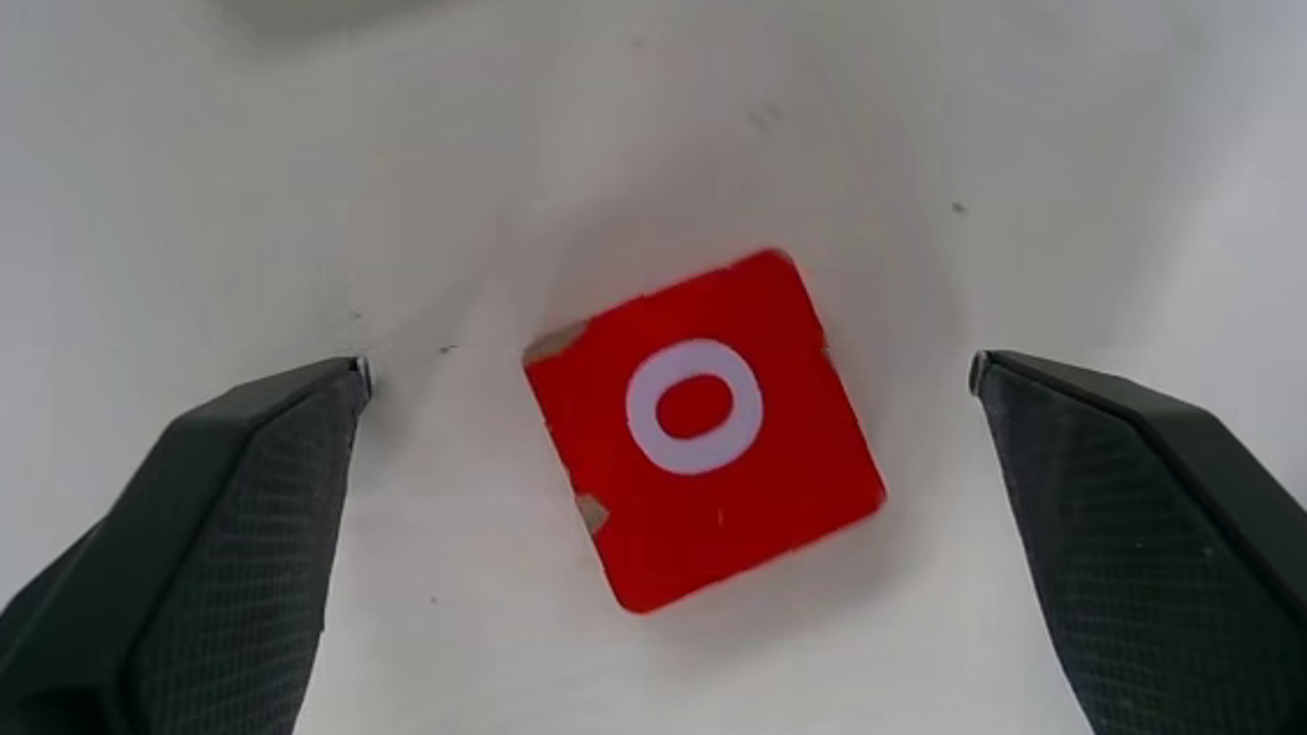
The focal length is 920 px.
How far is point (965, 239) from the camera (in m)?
0.116
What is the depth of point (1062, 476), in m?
0.086
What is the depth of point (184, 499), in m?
0.066
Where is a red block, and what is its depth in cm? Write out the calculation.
Position in the image: (707, 439)
Edge pixels: (651, 295), (759, 564)
Apparent size = √((759 - 651)² + (564 - 295)²) = 290 px
Physical size ≈ 3.2 cm
Distance = focal length · physical size / apparent size = 920 · 3.2 / 290 = 10.2 cm
